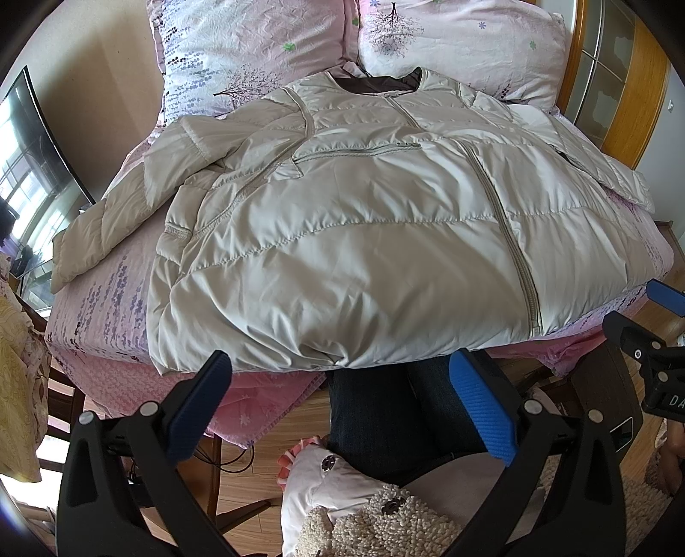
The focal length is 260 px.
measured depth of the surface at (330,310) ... 15.8 cm
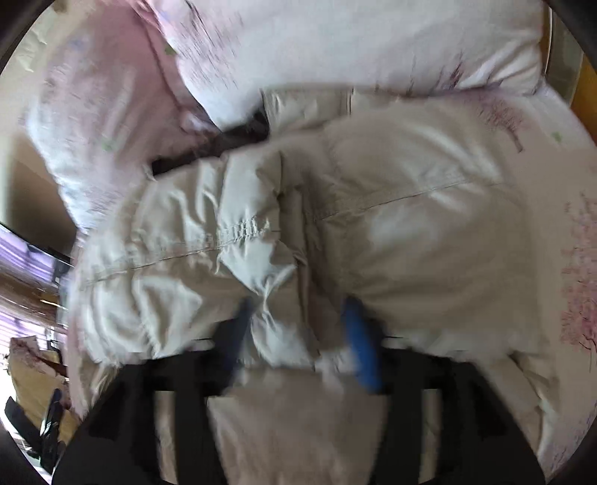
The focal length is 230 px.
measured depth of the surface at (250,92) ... 18.8 cm
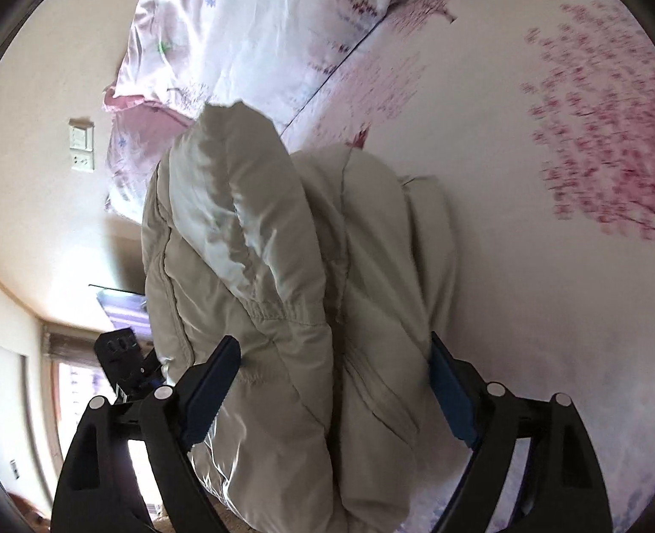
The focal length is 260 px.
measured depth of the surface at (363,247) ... 11.6 cm
